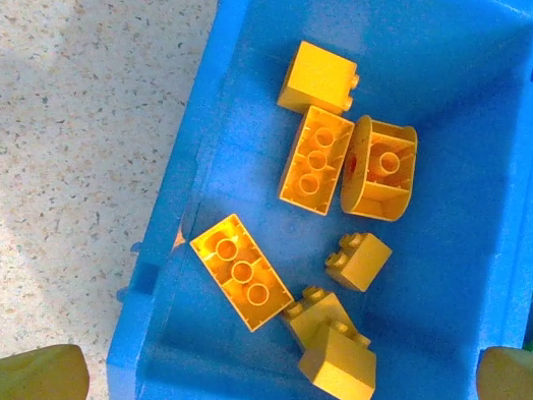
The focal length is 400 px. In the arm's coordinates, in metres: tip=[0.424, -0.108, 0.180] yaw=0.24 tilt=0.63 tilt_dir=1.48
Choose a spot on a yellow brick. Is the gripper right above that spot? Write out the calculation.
Yellow brick: pixel (320, 77)
Spot straight below the gripper: (221, 306)
Gap right in the picture ≈ 0.055 m
Gap up in the picture ≈ 0.140 m
Picture right, in the arm's axes = (cos(yaw), sin(yaw)) = (cos(0.24), sin(0.24)) = (0.971, 0.238)
Picture up, in the arm's axes = (-sin(yaw), cos(yaw)) = (-0.238, 0.971)
Move = gap right × picture right + gap up × picture up = 0.055 × (0.971, 0.238) + 0.140 × (-0.238, 0.971) = (0.020, 0.149) m
Goal = tip + move = (0.424, -0.108) + (0.020, 0.149) = (0.444, 0.041) m
Length of the move = √(0.020² + 0.149²) = 0.150 m
Lined up (within 0.02 m)? 0.150 ≥ 0.02, so no
